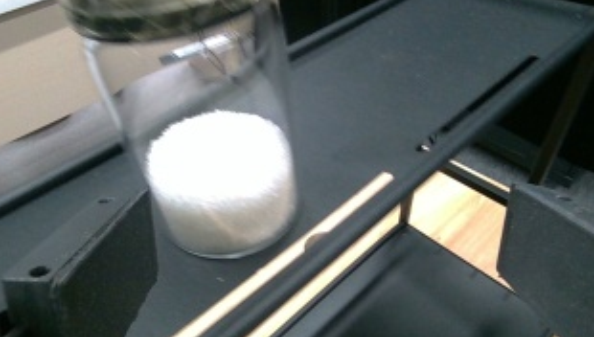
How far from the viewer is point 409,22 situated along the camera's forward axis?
0.447 metres

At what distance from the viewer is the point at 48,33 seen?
116.8cm

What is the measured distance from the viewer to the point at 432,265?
46.9 centimetres

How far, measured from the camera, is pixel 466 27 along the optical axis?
0.425m

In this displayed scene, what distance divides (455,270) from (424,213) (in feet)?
0.293

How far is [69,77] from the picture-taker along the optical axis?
125.4 cm

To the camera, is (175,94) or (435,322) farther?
(435,322)

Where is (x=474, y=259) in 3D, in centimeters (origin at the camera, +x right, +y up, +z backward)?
(20.0, -10.3, -47.2)

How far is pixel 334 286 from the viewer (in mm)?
458

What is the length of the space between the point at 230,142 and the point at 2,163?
183.9 centimetres

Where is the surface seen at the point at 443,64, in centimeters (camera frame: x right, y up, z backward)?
(13.1, 9.3, -37.8)

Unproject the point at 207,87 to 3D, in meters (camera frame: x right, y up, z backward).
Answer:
(-0.042, 0.038, -0.196)

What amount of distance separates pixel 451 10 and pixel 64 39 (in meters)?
1.140

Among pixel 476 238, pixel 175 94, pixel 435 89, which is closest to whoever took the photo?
pixel 175 94

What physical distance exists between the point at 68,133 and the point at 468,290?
177.0 cm

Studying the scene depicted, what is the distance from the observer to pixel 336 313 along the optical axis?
0.436 metres

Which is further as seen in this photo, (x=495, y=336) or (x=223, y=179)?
(x=495, y=336)

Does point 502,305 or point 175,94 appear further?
point 502,305

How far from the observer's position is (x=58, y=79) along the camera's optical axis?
4.066 ft

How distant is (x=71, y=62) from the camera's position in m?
1.236

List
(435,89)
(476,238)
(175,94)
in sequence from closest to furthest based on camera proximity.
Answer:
(175,94)
(435,89)
(476,238)

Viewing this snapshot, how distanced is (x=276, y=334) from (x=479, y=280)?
0.225 metres

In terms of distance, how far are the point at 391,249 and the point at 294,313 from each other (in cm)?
13.8
